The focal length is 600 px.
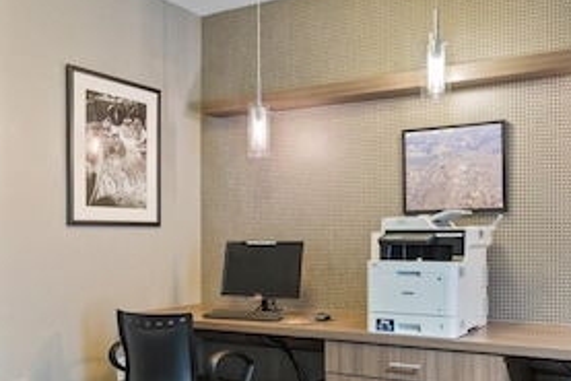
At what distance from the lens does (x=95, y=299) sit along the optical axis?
11.9 feet

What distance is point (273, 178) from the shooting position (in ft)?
13.5

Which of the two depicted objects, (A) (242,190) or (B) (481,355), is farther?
(A) (242,190)

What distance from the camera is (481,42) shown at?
11.1ft

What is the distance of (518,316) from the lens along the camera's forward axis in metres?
3.09

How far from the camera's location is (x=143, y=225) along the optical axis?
396 cm

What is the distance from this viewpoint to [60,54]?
141 inches

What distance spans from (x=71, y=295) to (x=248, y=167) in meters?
1.41

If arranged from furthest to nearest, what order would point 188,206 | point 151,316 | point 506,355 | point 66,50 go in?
point 188,206
point 66,50
point 151,316
point 506,355

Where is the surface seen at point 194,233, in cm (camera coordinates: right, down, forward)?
(-62, 32, 436)

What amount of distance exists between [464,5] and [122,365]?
2728mm

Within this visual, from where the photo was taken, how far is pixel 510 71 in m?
3.11

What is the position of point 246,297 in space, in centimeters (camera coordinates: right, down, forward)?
(-25, 73, 402)

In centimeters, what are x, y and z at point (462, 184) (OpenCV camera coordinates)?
(101, -3, 333)

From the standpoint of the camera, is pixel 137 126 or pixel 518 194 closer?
pixel 518 194

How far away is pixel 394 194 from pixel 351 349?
1.09m

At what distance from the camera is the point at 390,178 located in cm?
362

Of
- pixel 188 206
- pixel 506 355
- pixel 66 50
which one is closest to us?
pixel 506 355

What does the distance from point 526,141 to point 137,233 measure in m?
2.41

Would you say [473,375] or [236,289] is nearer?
[473,375]

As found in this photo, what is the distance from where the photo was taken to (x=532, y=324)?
3.00 m

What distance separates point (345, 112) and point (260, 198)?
828 mm

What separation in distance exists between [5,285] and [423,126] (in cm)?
239
